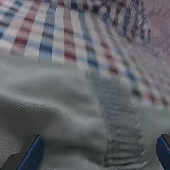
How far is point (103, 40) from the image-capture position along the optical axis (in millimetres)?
457

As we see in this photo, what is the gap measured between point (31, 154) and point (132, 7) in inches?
31.54

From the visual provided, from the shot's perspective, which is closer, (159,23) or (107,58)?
(107,58)

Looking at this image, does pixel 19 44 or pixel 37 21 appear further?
pixel 37 21

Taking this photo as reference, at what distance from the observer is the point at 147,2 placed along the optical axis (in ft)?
2.596

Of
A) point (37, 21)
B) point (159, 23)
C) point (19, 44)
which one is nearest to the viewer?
point (19, 44)

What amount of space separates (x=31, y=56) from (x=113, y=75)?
16.6 centimetres

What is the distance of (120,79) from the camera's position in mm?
355

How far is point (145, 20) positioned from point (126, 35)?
204 millimetres

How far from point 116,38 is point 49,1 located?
24.8cm

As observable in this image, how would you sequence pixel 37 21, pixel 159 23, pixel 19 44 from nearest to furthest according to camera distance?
pixel 19 44
pixel 37 21
pixel 159 23

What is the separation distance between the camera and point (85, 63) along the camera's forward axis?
0.334 m

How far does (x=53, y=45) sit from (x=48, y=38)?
2.4cm

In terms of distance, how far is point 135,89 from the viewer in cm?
35.4

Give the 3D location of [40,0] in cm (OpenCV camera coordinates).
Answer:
(-14.3, -26.8, 48.6)

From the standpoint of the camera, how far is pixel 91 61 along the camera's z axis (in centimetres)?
34.9

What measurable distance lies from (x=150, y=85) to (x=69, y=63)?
21.8 cm

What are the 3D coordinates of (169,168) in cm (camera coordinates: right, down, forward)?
(4.9, 4.9, 8.3)

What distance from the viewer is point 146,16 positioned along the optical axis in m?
0.762

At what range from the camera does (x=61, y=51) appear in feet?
1.078

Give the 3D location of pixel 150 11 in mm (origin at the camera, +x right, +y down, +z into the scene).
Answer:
(330, -383, 781)

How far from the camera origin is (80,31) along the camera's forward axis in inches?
16.87
